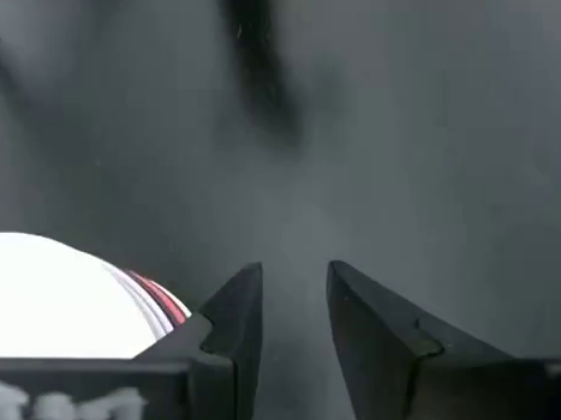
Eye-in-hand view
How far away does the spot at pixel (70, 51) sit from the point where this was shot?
14.0 in.
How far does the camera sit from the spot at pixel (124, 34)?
14.2 in.
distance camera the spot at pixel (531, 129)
13.1 in.
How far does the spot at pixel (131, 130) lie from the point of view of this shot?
13.1 in.
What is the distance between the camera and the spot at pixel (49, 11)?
14.5 in.
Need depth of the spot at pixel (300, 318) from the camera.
11.3 in.
